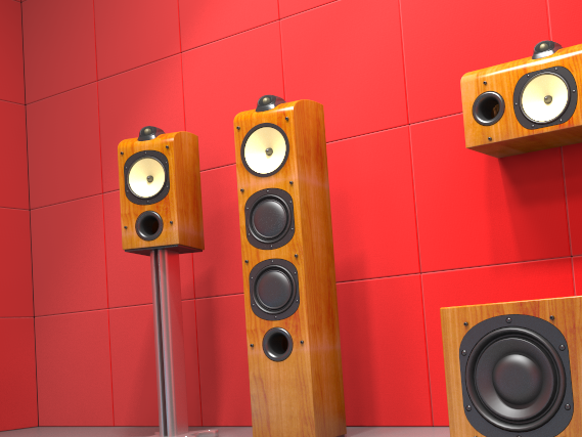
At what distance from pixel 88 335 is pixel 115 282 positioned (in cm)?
28

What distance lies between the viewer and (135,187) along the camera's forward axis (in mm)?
3013

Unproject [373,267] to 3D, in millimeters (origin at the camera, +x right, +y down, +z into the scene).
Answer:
(282, 168, 3096)

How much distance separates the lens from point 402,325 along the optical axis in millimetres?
3015

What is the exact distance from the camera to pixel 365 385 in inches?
121

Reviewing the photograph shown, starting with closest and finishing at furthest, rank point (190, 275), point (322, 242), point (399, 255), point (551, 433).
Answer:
point (551, 433) → point (322, 242) → point (399, 255) → point (190, 275)

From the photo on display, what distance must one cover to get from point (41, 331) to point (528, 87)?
99.3 inches

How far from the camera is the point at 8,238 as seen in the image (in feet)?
13.4

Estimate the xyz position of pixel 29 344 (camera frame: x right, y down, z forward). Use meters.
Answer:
(-1.20, 0.57, 4.10)

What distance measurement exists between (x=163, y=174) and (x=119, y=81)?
107cm

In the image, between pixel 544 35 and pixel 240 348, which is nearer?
pixel 544 35

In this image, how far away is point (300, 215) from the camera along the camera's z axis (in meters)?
2.64

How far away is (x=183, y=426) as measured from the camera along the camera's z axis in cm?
299

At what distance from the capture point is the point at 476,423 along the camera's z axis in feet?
7.16

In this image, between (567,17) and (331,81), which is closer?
(567,17)

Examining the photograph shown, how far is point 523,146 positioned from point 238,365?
1364mm

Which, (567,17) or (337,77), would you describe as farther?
(337,77)

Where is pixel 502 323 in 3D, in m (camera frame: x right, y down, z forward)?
(0.50, 0.25, 2.16)

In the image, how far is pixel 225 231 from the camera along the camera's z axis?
3498 millimetres

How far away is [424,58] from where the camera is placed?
304 centimetres

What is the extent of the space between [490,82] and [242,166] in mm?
761

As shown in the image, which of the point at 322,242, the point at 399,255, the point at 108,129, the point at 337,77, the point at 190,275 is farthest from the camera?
the point at 108,129

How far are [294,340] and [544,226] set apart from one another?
2.75 ft
